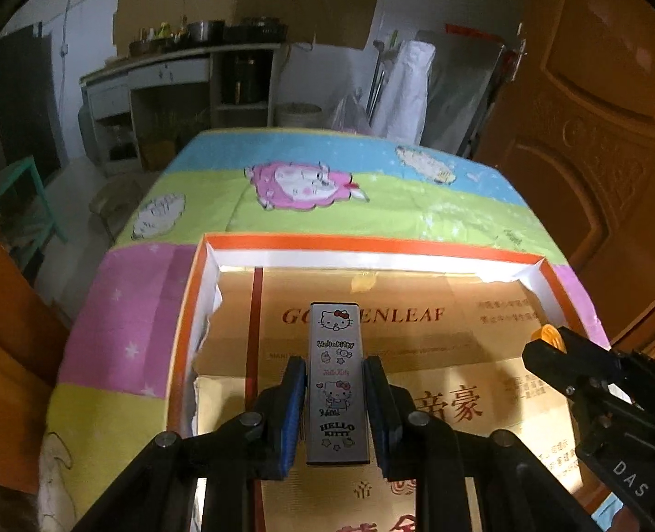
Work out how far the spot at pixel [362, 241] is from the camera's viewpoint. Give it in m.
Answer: 0.194 metres
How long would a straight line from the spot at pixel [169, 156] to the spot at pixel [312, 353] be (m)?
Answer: 1.771 metres
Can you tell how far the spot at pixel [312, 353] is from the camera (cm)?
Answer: 12.0 centimetres
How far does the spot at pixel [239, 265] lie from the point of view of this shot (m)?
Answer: 0.197 metres
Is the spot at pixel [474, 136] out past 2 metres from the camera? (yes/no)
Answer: no
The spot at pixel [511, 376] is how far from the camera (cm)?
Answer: 15.9 centimetres
